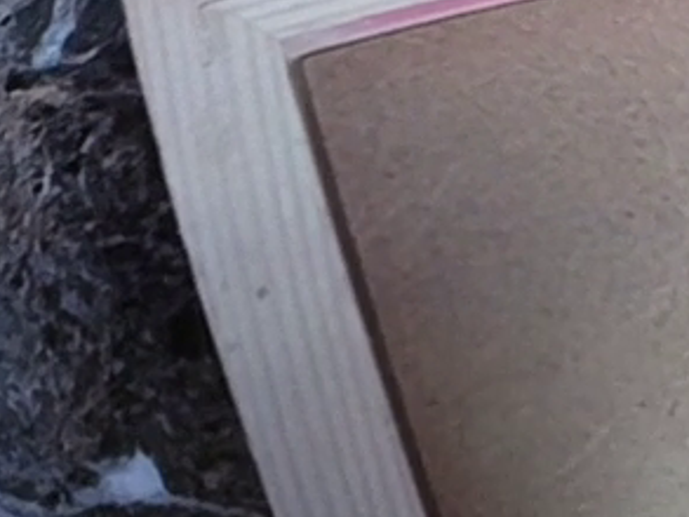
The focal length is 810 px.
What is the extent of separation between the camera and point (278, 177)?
0.287ft

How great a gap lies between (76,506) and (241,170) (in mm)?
46

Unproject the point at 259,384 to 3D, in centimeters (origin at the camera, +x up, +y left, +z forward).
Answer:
(-1.4, 0.9, 8.7)

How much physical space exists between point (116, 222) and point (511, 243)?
0.152 feet

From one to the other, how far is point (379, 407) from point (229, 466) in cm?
2.1

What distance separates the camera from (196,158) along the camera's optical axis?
0.287 feet

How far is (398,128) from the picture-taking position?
91 mm

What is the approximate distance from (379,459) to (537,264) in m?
0.03

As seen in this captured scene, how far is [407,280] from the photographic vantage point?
9.0 centimetres

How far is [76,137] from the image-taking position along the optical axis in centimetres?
9.4

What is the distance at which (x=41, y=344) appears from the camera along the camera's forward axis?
0.307ft

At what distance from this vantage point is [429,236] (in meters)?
0.09

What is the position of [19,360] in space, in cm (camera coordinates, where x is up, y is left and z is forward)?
(-1.2, 4.0, 9.4)

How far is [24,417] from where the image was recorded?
0.307 feet

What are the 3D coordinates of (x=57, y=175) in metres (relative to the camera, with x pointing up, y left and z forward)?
(0.010, 0.035, 0.094)

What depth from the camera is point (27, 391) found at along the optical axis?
94 mm

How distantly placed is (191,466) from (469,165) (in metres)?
0.05

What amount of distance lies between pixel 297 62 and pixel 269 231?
1.9 cm
